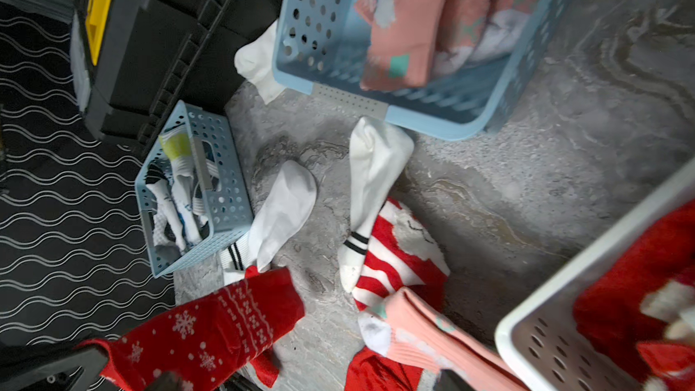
Where do I need to move, side to side and up and down, to be pointing at the white basket seen at (x=586, y=390)?
Right by 163 mm and down by 64 mm
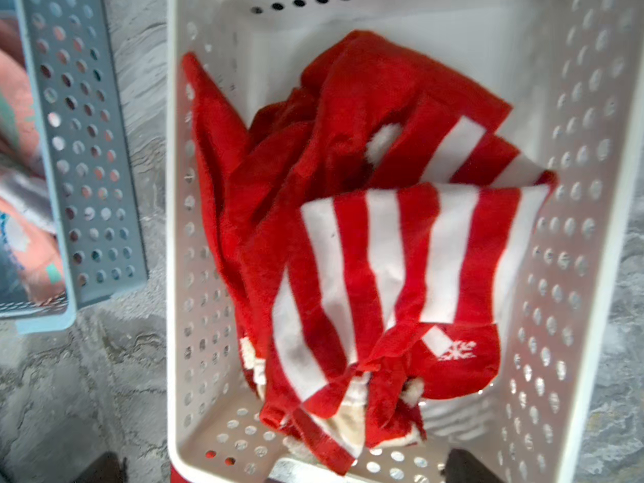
Where do I need to move, side to side and up and down, to be pointing at the white basket seen at (x=557, y=40)?
Right by 146 mm and up by 112 mm
